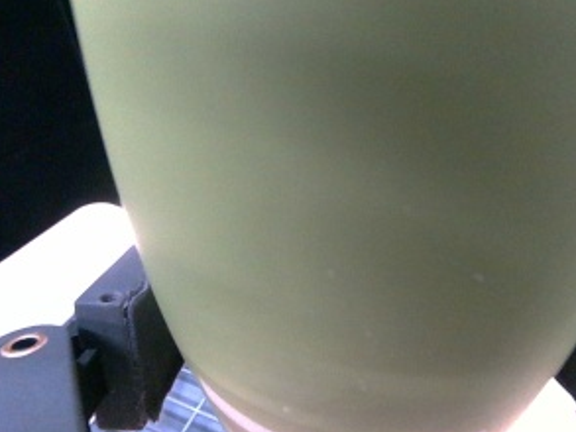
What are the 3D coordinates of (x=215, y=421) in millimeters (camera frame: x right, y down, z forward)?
(-45, 129, 271)

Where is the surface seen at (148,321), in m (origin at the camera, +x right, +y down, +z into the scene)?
(-0.024, 0.019, 0.077)

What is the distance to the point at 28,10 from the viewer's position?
1063mm

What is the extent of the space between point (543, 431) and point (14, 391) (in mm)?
330

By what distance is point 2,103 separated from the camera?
1.057m

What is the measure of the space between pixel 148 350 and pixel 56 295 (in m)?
0.388

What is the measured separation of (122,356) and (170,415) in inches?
9.12

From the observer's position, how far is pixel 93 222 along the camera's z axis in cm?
49.2

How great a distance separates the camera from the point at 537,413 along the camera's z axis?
0.289m

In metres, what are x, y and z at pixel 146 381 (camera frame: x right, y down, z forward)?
(-0.025, 0.029, 0.077)

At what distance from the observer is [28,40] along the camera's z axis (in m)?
1.077

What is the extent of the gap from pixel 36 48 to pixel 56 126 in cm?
19.5

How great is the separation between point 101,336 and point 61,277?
40.4cm

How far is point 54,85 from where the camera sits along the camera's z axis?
3.792 ft

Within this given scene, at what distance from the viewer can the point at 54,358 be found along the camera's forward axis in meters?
0.065

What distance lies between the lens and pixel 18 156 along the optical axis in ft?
3.649

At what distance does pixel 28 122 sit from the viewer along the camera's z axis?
3.662 ft
